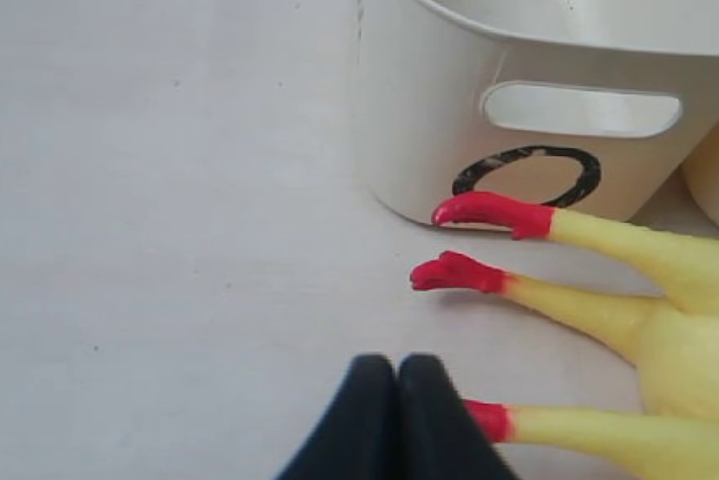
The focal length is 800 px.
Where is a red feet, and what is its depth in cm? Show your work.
Location: (527, 222)
Opposite edges: (441, 204), (549, 224)
Apparent size = sqrt((549 - 441)^2 + (224 - 204)^2) = 110 px
Real size: about 4.4 cm
Distance from the camera = focal length * real size / apparent size = 800 * 4.4 / 110 = 32.0 cm
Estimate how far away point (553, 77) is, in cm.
29.6
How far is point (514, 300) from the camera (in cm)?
36.5
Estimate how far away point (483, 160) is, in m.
0.343
